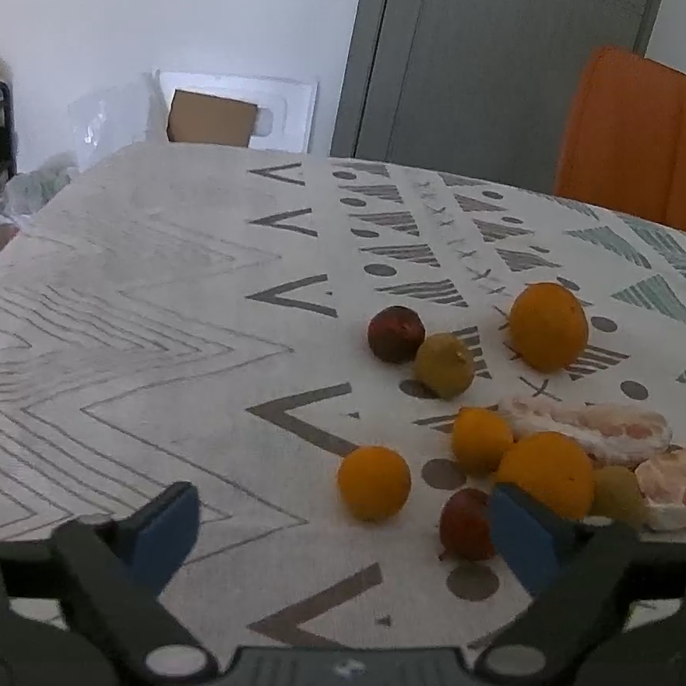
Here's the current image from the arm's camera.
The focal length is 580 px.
Q1. Which is narrower when measured in real life, the big orange at column 548, row 326 or the small orange at column 373, row 483?
A1. small orange

Q2. In the frame, which way do you look from the big orange at column 548, row 326 to find the greenish-brown fruit at column 617, row 494: down or up?
A2. down

Q3. Against the small orange at column 373, row 483, is the big orange at column 548, row 326 positioned right or left in this shot?
A3. right

Q4. hey, quick one: if someone slid the big orange at column 548, row 326 over to the dark red fruit at column 461, row 523, would it be getting closer to the camera or farther from it?
A4. closer

Q5. For the greenish-brown fruit at column 617, row 494, the stationary target, which direction must the small orange at column 373, row 483 be moved horizontally in the image?
A5. right

Q6. In the image, to move the dark red fruit at column 461, row 523 to the big orange at column 548, row 326, is the direction down or up?
A6. up

Q7. How do I get the dark red fruit at column 461, row 523 to the location of the small orange at column 373, row 483? Answer in camera directions: left/right, up/down, forward/back. In mm, please. Positive means left and down and forward.
A7. 29, -13, 6

